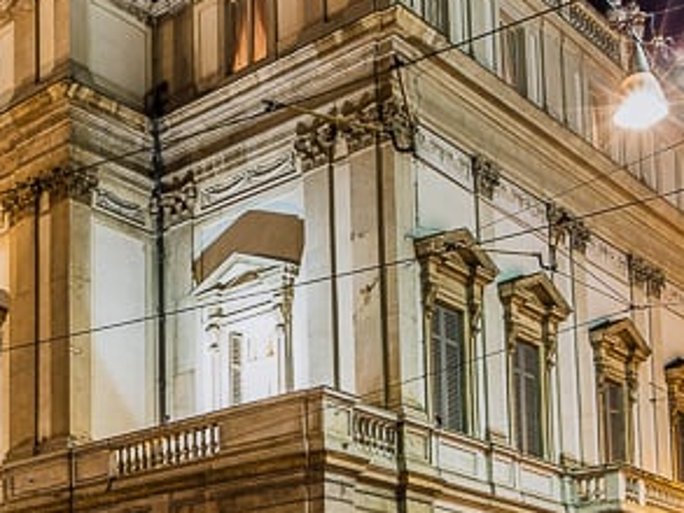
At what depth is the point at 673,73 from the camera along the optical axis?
43109mm

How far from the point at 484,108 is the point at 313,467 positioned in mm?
9775

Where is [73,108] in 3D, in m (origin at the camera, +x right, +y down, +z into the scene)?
(-5.18, -2.87, 32.64)

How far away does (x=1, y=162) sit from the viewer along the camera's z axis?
34104mm

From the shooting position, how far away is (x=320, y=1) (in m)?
32.1

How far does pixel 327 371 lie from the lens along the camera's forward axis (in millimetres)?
30063

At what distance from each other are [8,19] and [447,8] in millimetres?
9276

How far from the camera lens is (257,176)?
32.4 m

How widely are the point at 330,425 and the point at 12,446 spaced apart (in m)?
8.32

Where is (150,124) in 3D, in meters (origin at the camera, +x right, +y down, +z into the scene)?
(-3.88, -2.68, 34.36)

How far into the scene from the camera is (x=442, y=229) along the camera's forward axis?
31.4m

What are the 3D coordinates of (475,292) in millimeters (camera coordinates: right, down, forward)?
(2422, 664, 31533)

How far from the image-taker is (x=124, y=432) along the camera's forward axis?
105 ft

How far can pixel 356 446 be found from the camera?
27.0 meters

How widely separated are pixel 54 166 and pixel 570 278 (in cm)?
1084

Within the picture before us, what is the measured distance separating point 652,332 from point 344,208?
11220mm

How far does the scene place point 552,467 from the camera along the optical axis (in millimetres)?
32982

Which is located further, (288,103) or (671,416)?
(671,416)

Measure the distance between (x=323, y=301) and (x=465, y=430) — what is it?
134 inches

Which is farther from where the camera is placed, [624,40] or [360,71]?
[624,40]

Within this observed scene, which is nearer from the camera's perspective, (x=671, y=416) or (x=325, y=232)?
(x=325, y=232)
